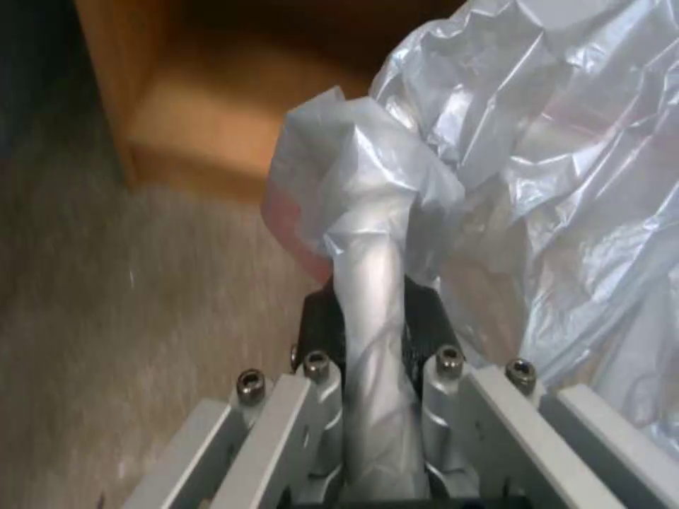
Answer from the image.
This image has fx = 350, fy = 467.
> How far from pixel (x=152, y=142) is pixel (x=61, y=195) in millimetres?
I get 115 millimeters.
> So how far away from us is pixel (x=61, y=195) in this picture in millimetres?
Roughly 388 millimeters.
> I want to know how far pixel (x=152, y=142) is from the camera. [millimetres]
About 386 millimeters from the camera.
